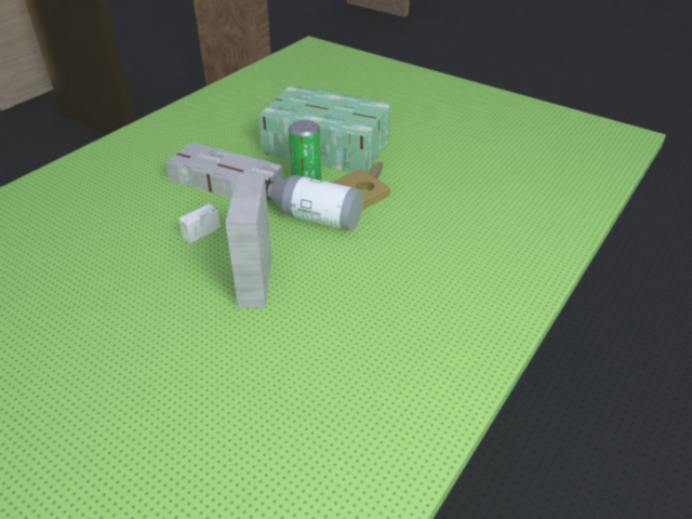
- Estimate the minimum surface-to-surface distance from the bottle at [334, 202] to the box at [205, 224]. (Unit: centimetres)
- 8 centimeters.
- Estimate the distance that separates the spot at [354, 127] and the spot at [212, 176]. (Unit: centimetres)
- 27 centimeters.
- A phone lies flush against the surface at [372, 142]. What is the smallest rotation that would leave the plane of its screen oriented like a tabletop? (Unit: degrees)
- 90°.
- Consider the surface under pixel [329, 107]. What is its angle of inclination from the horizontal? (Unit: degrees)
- 0°.
